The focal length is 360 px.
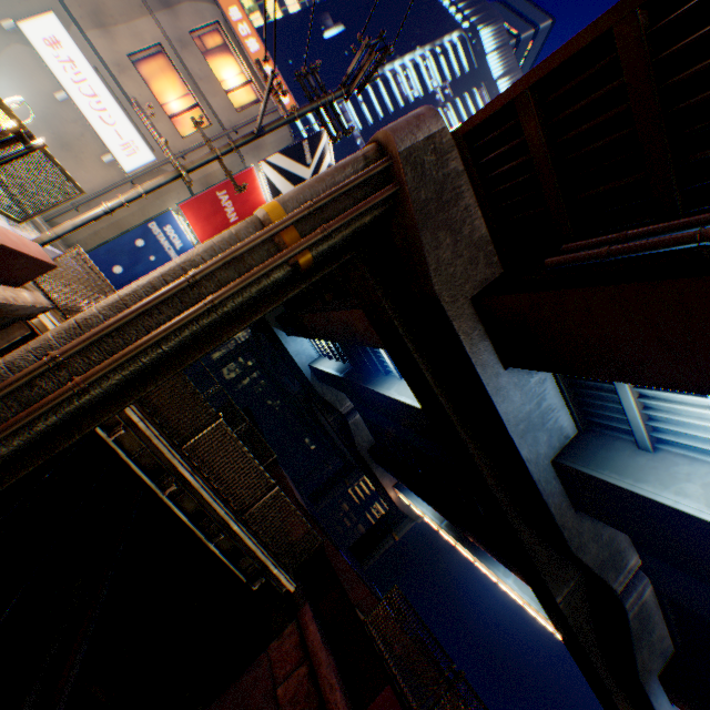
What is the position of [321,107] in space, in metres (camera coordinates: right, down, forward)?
(-0.86, -6.31, 9.03)

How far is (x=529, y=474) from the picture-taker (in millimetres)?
9922

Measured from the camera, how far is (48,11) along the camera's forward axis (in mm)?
14312

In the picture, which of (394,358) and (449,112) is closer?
(394,358)

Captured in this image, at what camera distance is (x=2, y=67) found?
13.9 meters

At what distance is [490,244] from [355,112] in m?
50.0

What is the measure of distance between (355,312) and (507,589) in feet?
76.0

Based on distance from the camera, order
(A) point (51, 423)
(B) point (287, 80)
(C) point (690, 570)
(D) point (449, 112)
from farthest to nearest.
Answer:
(D) point (449, 112) > (B) point (287, 80) > (C) point (690, 570) > (A) point (51, 423)

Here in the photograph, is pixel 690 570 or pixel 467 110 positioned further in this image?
pixel 467 110

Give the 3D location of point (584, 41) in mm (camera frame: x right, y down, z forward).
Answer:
(3426, -4686, 5309)

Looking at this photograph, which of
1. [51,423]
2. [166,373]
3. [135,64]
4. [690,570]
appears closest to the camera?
[51,423]

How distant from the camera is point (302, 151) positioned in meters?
19.4

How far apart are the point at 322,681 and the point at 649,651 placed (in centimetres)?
1326

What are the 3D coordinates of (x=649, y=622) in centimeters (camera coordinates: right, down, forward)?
(1068, 972, 1288)

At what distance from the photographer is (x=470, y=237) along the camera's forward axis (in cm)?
845

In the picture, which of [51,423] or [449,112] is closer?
[51,423]

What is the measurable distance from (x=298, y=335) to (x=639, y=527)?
24.1 meters

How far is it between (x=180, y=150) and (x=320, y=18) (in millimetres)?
44580

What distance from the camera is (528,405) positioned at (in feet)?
31.6

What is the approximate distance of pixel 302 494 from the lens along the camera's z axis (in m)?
32.7

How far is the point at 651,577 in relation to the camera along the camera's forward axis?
1305 cm

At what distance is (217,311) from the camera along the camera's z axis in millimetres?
7020

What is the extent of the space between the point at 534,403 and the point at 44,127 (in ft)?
69.4
